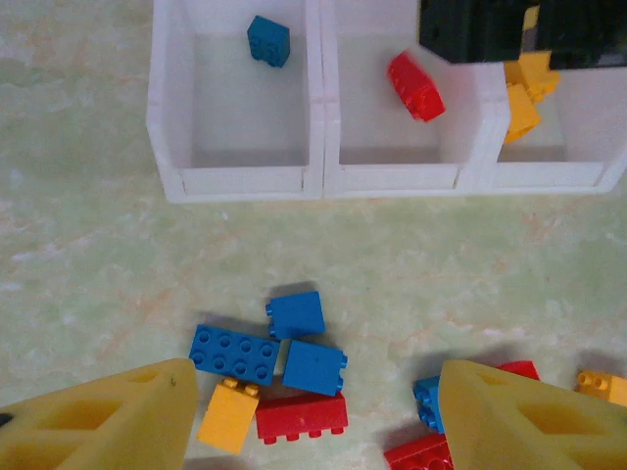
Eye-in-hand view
What's the depth to the long blue lego?
Answer: 28.6 centimetres
Tell me the distance between pixel x=309, y=269 and pixel x=144, y=334.
Answer: 14.1 centimetres
how far away is pixel x=575, y=53 from the camera in this shot
Answer: 15.3 centimetres
